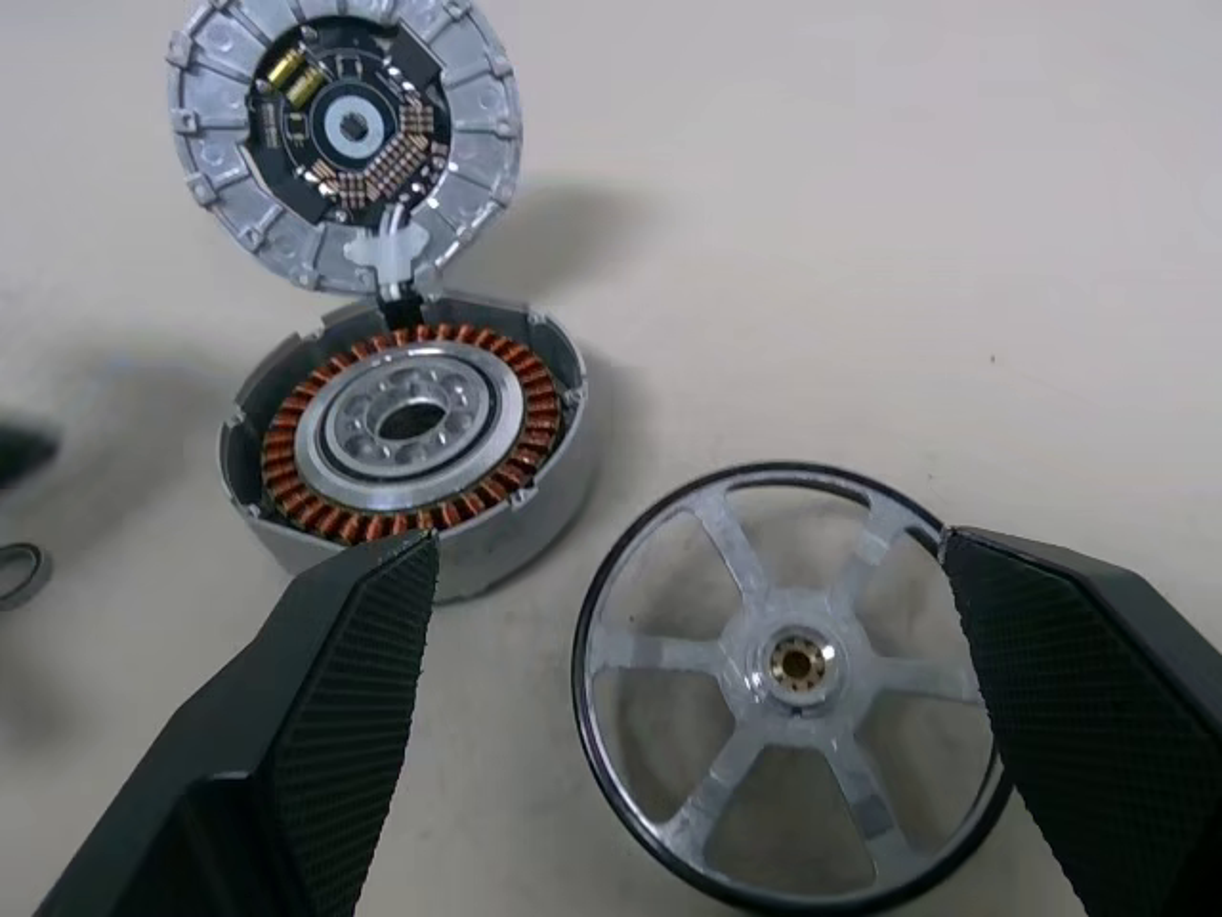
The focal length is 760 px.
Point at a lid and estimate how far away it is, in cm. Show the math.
Position in the image: (350, 128)
Edge pixels: (178, 149), (520, 149)
Span in the image = 520 - 178 = 342 px
Real span ≈ 9.2 cm
Distance = focal length · real span / span in the image = 760 · 9.2 / 342 = 20.4 cm
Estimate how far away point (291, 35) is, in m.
0.201
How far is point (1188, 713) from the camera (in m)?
0.062
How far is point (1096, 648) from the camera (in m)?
0.071
